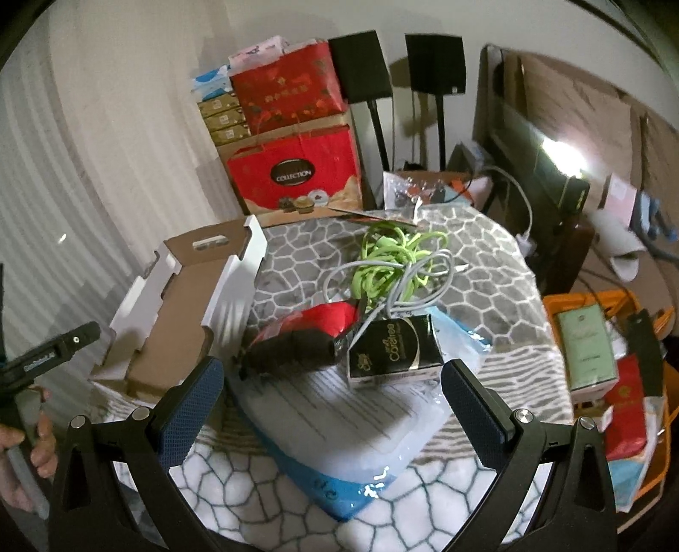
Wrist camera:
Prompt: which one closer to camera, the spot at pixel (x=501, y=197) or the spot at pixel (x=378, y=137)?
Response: the spot at pixel (x=501, y=197)

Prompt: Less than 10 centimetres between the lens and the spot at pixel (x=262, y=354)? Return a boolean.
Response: false

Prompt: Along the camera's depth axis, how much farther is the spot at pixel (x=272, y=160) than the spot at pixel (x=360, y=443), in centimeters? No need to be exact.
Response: about 44 centimetres

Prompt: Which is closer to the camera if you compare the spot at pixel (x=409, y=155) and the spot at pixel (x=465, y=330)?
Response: the spot at pixel (x=465, y=330)

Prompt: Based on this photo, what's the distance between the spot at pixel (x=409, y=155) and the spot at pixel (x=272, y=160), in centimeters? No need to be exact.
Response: about 68 centimetres

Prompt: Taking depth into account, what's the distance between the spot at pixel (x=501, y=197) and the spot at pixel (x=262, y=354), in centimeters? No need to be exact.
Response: about 74 centimetres

